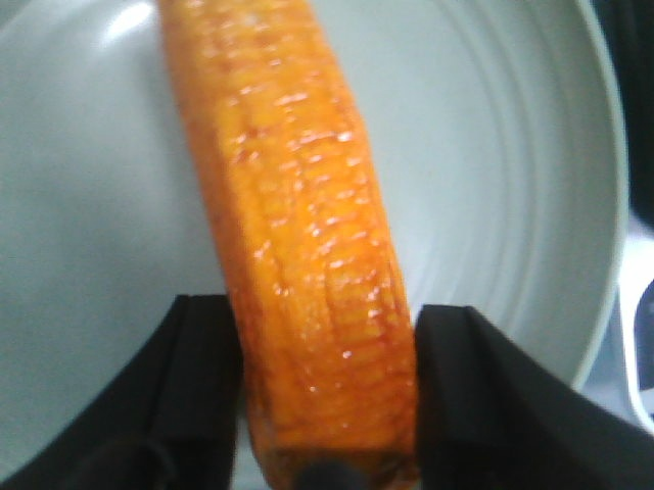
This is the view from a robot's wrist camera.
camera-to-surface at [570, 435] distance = 2.7 inches
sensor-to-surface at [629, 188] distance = 5.4 inches
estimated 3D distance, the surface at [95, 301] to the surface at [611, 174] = 5.4 inches
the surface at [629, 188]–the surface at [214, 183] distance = 4.4 inches
